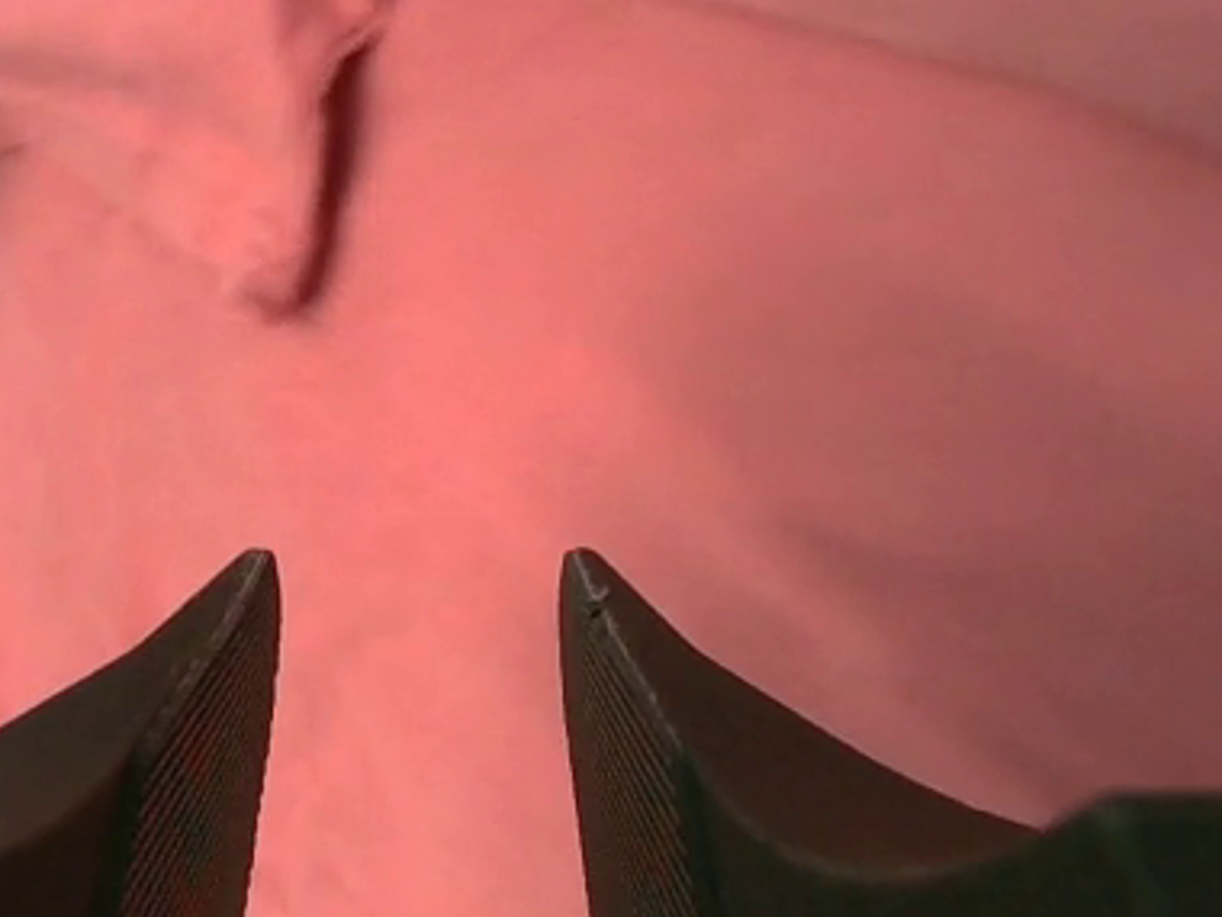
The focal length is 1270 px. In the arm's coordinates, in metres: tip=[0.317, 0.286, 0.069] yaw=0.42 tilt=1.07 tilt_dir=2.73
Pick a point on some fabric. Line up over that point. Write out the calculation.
Fabric: pixel (902, 230)
Spot straight below the gripper: (701, 511)
Gap right in the image ≈ 0.029 m
Gap up in the image ≈ 0.040 m
Image right, in the arm's axes = (cos(yaw), sin(yaw)) = (cos(0.42), sin(0.42)) = (0.913, 0.408)
Image up, in the arm's axes = (-sin(yaw), cos(yaw)) = (-0.408, 0.913)
Move = gap right * image right + gap up * image up = 0.029 * (0.913, 0.408) + 0.040 * (-0.408, 0.913) = (0.010, 0.048) m
Target = tip + move = (0.317, 0.286) + (0.010, 0.048) = (0.327, 0.334) m
Length of the move = sqrt(0.010^2 + 0.048^2) = 0.049 m
Already lined up (within 0.02 m)? 0.049 >= 0.02, so no
